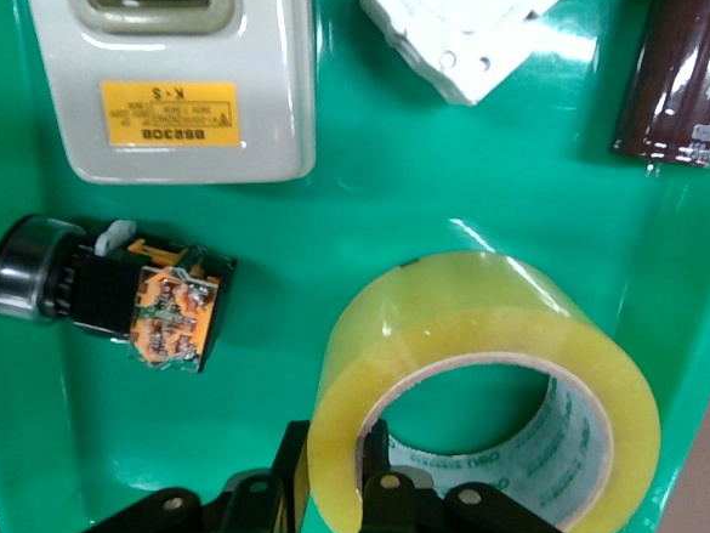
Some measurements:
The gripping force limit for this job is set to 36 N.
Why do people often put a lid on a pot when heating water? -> A lid keeps the heat and steam in, so the water boils sooner.
In this image, is the point at (49, 106) over 30 cm away from the camera? Yes or no? -> No
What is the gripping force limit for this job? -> The gripping force limit is 36 N.
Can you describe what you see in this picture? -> A black gripper is at a roll of clear yellowish tape in a green tray, which also holds a pale grey device with a label, a black and metal electrical part, a white object and a shiny dark brown object.
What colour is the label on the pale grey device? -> The label is yellow-orange with dark printing.
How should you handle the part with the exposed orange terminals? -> I should grip it gently by its solid black body and avoid pressing on the terminals or their clear cover.
Judging from the image, how far is the green tray seen at (290, 289) from the point at (336, 413)? In cm, please. Digits only. -> 5.5
